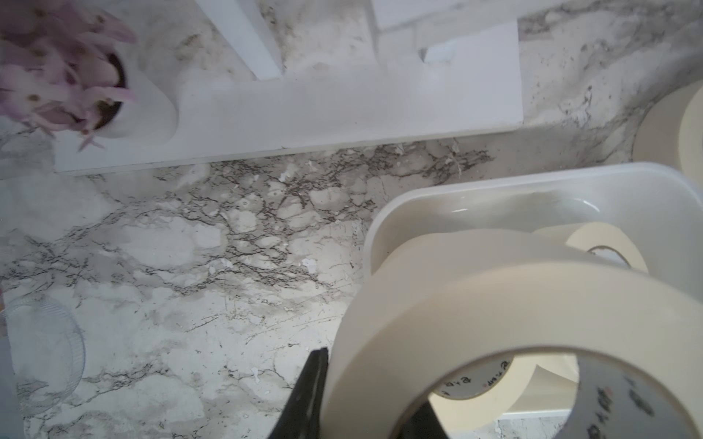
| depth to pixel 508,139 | 24 centimeters |
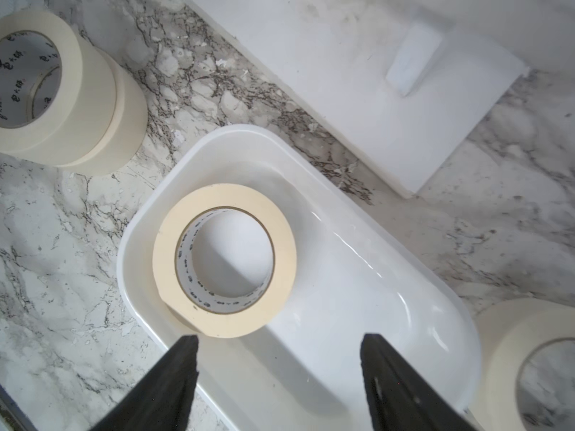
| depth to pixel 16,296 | 23 centimeters |
